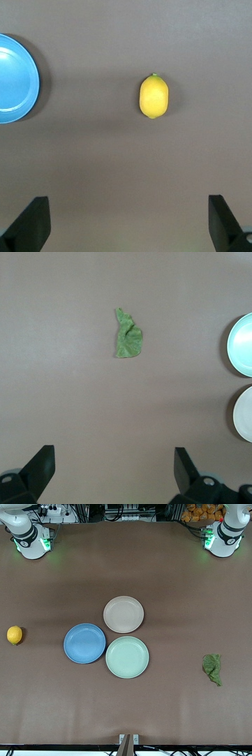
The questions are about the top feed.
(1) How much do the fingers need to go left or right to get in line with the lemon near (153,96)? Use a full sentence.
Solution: Centering the tool tip on the lemon near (153,96) calls for a sideways translation of 0.026 m right.
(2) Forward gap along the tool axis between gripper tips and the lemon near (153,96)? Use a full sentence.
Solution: Counting only the direction the gripper points, the lemon near (153,96) is ahead of the jaw tips by 0.375 m.
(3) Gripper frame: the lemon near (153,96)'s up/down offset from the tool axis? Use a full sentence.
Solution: On the wrist cam picture, the lemon near (153,96) is away from where the fingers aim, vertically, by 0.025 m up.
